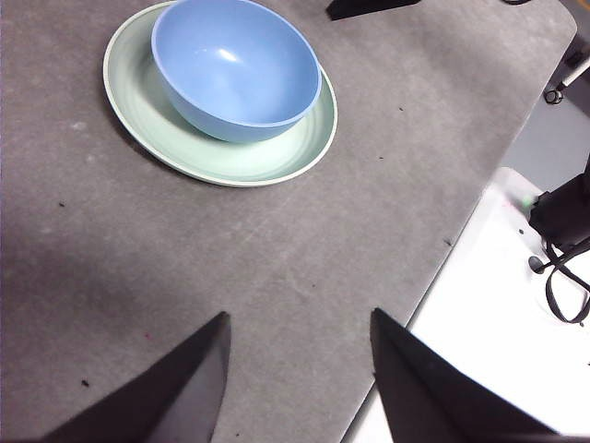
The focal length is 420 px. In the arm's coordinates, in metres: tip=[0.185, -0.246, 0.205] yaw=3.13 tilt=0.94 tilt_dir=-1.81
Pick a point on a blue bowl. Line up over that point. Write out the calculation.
Blue bowl: at (241, 76)
Spot straight below the gripper: (219, 411)
Offset right in the picture: about -0.012 m (measured in the arm's xy plane; from this camera angle, the point appears right of the landing spot)
Offset up in the picture: about 0.288 m
Picture right, in the arm's axes = (cos(yaw), sin(yaw)) = (cos(3.13), sin(3.13)) = (-1.000, 0.012)
Picture up, in the arm's axes = (-sin(yaw), cos(yaw)) = (-0.012, -1.000)
Move = offset right * picture right + offset up * picture up = -0.012 * (-1.000, 0.012) + 0.288 * (-0.012, -1.000) = (0.009, -0.288) m
Goal = tip + move = (0.185, -0.246) + (0.009, -0.288) = (0.194, -0.534) m
Distance to move = sqrt(0.009^2 + (-0.288)^2) = 0.288 m
Lined up before moving (within 0.02 m)? 0.288 >= 0.02, so no
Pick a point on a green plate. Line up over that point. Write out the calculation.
Green plate: at (269, 161)
Spot straight below the gripper: (219, 411)
Offset right in the picture: about 0.022 m
Offset up in the picture: about 0.201 m
Picture right, in the arm's axes = (cos(yaw), sin(yaw)) = (cos(3.13), sin(3.13)) = (-1.000, 0.012)
Picture up, in the arm's axes = (-sin(yaw), cos(yaw)) = (-0.012, -1.000)
Move = offset right * picture right + offset up * picture up = 0.022 * (-1.000, 0.012) + 0.201 * (-0.012, -1.000) = (-0.024, -0.201) m
Goal = tip + move = (0.185, -0.246) + (-0.024, -0.201) = (0.161, -0.447) m
Distance to move = sqrt((-0.024)^2 + (-0.201)^2) = 0.202 m
Lined up before moving (within 0.02 m)? 0.202 >= 0.02, so no
